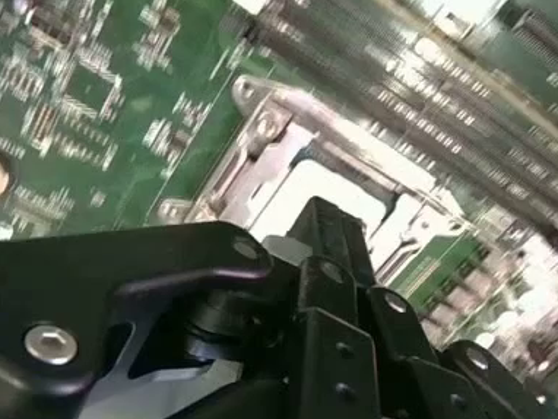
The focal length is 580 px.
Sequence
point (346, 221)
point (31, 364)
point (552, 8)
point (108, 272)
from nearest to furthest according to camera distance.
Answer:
point (31, 364) < point (108, 272) < point (346, 221) < point (552, 8)

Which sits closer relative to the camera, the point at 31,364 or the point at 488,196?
the point at 31,364

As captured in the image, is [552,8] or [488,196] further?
[488,196]

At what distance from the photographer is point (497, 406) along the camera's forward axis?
0.333ft

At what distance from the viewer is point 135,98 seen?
8.20 inches

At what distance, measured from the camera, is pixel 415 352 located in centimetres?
10.6

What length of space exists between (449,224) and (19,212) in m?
0.170

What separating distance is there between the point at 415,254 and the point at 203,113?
0.323ft

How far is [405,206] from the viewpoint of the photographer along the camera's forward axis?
218mm

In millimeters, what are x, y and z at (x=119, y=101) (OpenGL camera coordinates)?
(-56, 38, -209)

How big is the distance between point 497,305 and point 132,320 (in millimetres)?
194

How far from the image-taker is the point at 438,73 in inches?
7.82

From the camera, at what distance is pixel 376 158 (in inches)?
8.36

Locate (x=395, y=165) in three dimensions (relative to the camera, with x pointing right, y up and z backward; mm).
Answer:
(43, 16, -214)

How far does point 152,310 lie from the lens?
0.309 feet

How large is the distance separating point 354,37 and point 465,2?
0.037m

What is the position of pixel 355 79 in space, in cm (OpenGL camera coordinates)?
(2.6, 4.4, -20.1)

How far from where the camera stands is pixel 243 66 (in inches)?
7.95

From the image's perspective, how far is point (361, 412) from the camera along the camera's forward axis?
0.078m

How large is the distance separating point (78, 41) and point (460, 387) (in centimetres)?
16.8

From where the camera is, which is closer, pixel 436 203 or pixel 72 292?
pixel 72 292

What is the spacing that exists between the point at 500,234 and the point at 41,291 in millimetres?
193

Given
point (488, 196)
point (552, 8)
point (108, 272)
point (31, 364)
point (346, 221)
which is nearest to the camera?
point (31, 364)
